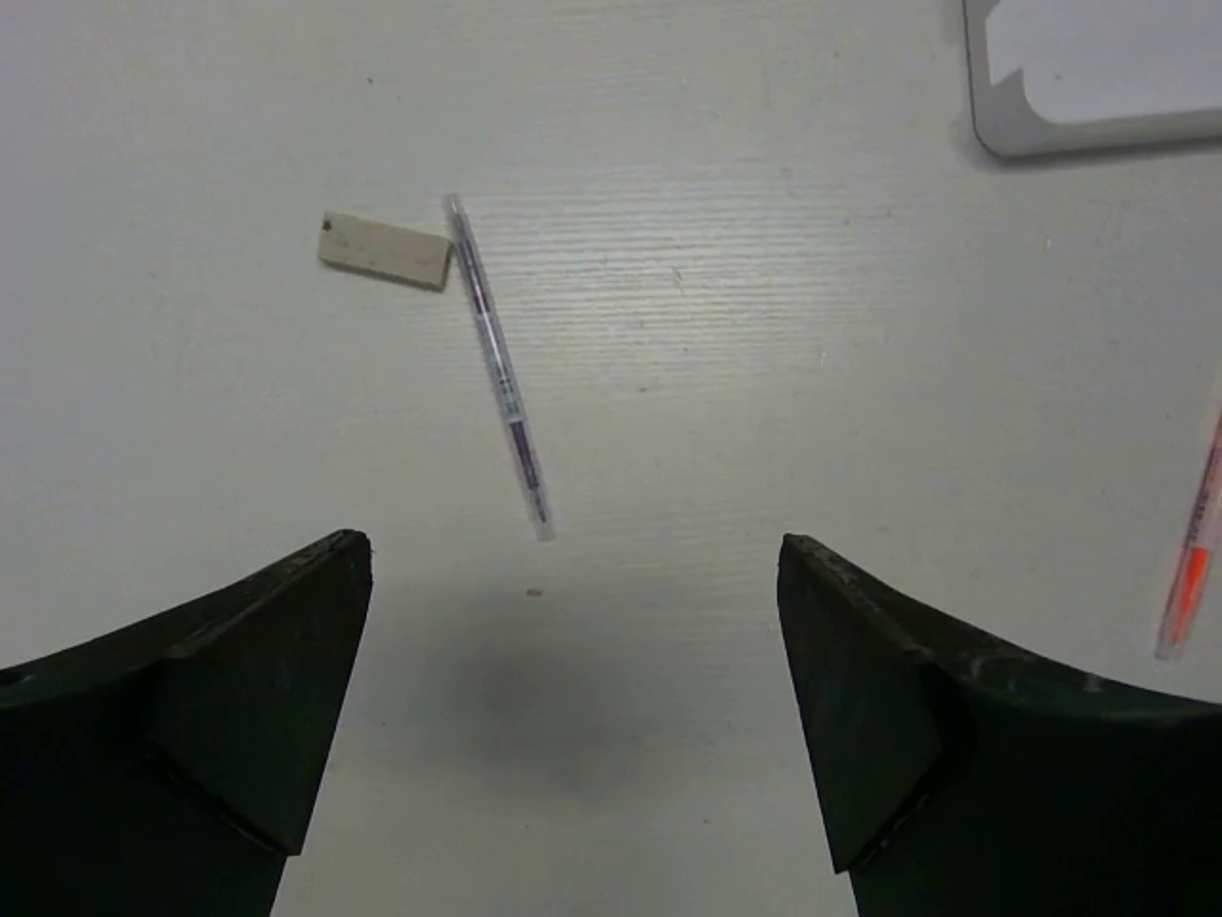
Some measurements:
[request] Ignore everything else; how wide is the small cream block?
[reply] Probably around 2.1 centimeters.
[request] From the camera, how far is the small cream block?
[reply] About 31.4 centimeters.
[request] How long is the small cream block in reality?
[reply] Best guess, 5.5 centimeters.
